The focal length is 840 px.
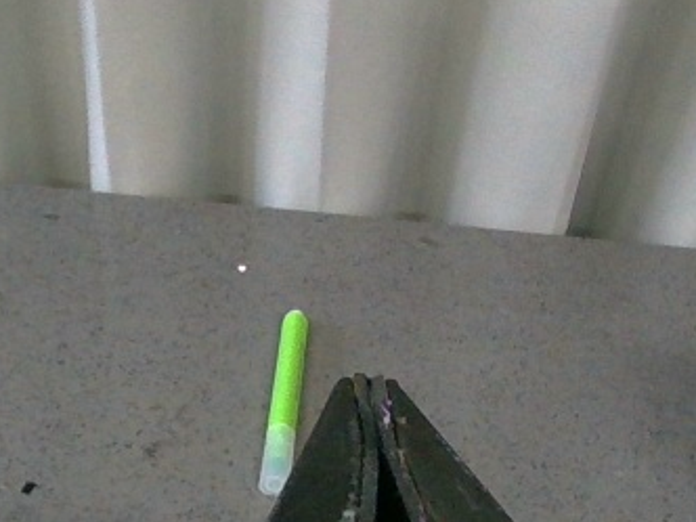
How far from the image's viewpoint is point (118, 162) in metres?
0.613

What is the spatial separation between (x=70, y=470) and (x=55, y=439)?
0.024 metres

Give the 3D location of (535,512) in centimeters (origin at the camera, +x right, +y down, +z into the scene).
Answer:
(9.2, 12.4, 42.5)

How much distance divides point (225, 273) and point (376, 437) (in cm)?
48.5

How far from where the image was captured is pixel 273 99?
1.946 ft

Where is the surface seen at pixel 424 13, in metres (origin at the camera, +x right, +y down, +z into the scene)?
(0.051, -0.167, 0.564)

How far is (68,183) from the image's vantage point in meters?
0.664

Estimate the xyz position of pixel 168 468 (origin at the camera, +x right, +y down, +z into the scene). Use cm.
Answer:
(-9.1, 10.5, 41.9)

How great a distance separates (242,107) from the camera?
614 mm

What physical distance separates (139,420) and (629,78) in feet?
1.345

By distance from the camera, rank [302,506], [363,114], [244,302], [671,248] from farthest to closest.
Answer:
1. [671,248]
2. [363,114]
3. [244,302]
4. [302,506]

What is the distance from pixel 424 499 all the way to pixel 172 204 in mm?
578

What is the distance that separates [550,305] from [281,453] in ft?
0.774

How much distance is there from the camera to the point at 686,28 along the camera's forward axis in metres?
0.591

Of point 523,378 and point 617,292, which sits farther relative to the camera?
point 617,292

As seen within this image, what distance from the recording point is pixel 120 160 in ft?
2.009

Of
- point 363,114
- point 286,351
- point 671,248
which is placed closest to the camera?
point 286,351

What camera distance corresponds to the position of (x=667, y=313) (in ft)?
1.911

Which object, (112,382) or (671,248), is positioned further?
(671,248)

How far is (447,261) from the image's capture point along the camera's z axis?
0.608m

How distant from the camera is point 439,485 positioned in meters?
0.080

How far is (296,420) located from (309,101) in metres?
0.233
